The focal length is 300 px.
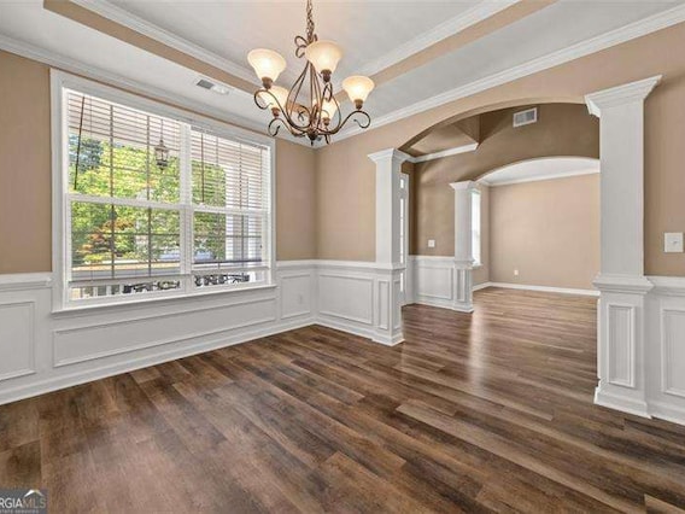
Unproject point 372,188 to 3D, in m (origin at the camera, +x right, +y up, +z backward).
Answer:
(0.41, 0.89, -3.88)

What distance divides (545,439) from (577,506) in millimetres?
504

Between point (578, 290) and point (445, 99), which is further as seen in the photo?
point (578, 290)

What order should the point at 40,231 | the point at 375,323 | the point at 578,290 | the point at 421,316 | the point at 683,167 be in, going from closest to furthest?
the point at 683,167 → the point at 40,231 → the point at 375,323 → the point at 421,316 → the point at 578,290

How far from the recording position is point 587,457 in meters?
1.63

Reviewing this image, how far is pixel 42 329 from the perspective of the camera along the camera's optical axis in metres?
2.62

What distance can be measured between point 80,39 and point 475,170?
5109mm

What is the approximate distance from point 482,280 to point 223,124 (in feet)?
23.7

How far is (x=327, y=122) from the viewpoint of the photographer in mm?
2224

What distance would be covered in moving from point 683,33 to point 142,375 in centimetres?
501

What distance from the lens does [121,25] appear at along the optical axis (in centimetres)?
241

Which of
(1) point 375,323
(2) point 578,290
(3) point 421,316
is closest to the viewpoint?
(1) point 375,323

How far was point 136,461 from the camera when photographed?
5.78 feet

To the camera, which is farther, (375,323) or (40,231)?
(375,323)

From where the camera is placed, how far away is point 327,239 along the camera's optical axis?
14.7 feet

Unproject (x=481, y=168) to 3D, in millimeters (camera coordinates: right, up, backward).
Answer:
(2410, 1519, -4970)

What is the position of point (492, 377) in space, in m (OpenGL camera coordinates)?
(1.40, -1.11, -2.68)

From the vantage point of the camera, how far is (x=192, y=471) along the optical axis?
5.47 ft

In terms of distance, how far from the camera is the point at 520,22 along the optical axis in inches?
79.5

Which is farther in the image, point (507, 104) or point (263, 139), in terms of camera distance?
point (263, 139)

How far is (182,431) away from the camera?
2.03 m

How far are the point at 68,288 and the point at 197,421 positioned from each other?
1.77 meters

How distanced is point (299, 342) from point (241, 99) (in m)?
2.86
